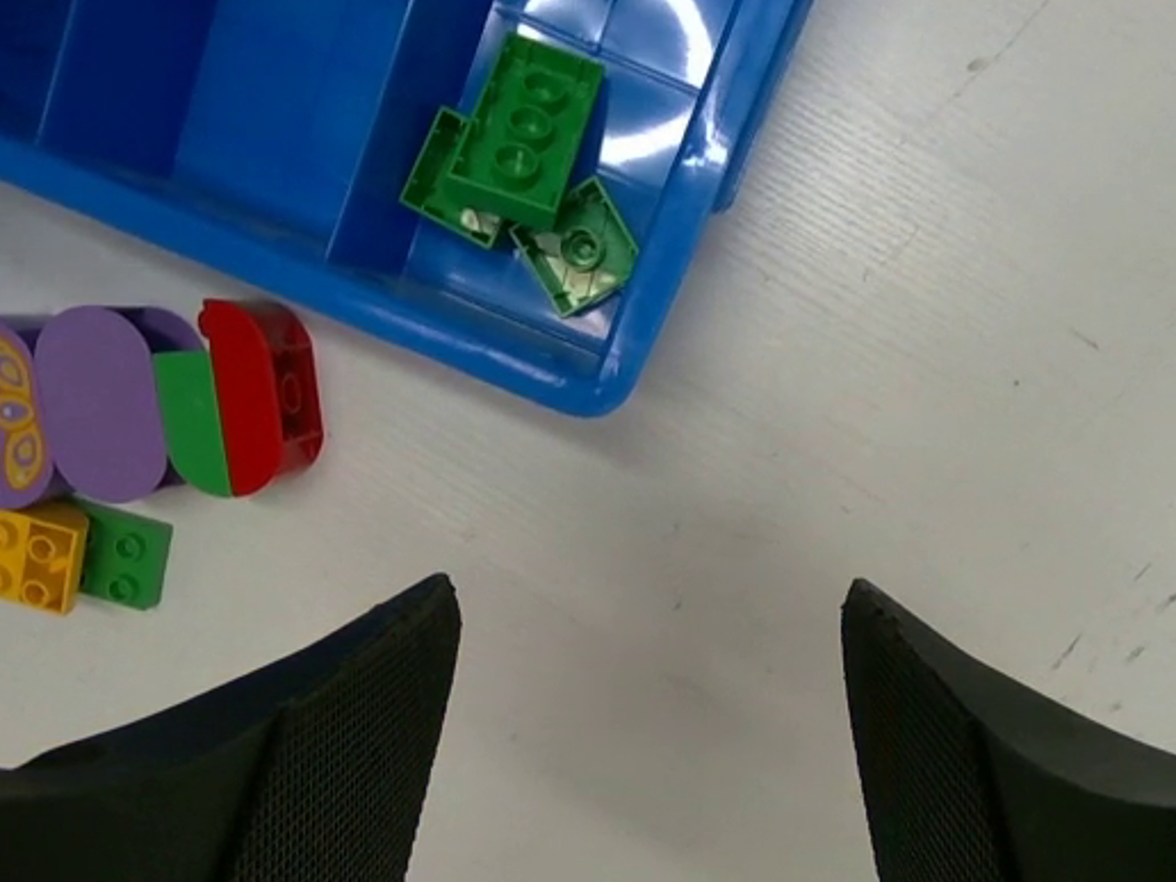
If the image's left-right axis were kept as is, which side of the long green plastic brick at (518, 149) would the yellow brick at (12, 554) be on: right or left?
left

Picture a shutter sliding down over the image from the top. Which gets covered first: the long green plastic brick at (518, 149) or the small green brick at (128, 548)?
the long green plastic brick

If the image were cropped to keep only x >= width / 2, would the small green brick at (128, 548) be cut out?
yes

